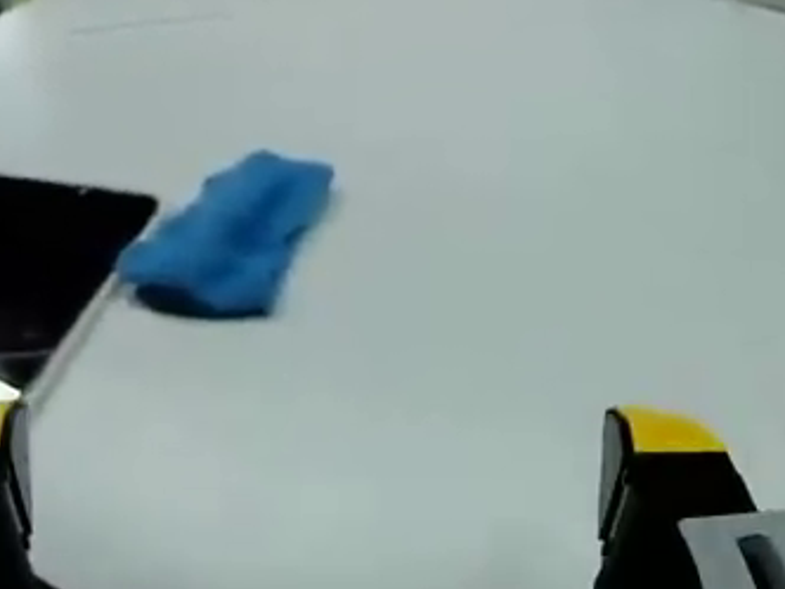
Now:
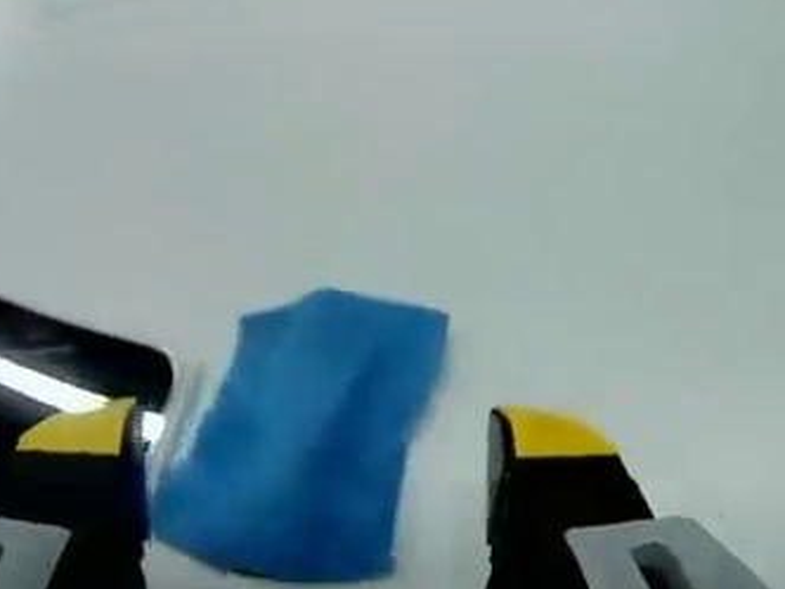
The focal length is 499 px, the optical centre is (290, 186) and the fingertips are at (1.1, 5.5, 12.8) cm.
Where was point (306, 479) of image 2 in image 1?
[224, 237]
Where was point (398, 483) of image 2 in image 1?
[285, 265]
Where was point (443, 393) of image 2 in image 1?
[329, 224]
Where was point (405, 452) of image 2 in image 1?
[292, 245]
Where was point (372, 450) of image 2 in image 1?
[270, 235]
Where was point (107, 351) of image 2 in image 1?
[113, 199]
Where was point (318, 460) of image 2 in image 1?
[233, 229]
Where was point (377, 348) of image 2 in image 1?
[283, 178]
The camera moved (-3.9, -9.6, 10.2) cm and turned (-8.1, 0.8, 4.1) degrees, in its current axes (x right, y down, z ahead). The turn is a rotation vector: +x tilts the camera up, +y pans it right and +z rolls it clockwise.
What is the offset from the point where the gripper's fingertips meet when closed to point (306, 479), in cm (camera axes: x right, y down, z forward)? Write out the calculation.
Match in image 1: (224, 237)
Lens distortion: too large to triangulate
Depth ~ 13.5 cm
Right of the camera ~ 0.5 cm
Down from the camera ~ 9.0 cm
Offset = (right, down, depth) - fingertips = (0.5, 9.0, 13.5) - (1.1, 5.5, 12.8) = (-0.6, 3.5, 0.7) cm
Between the fingers? no
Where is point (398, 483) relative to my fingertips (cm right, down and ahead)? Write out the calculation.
Match in image 1: (285, 265)
Lens distortion: too large to triangulate
Depth ~ 14.0 cm
Right of the camera ~ 3.5 cm
Down from the camera ~ 9.8 cm
Offset = (right, down, depth) - fingertips = (3.5, 9.8, 14.0) - (1.1, 5.5, 12.8) = (2.4, 4.3, 1.2) cm
Between the fingers? no
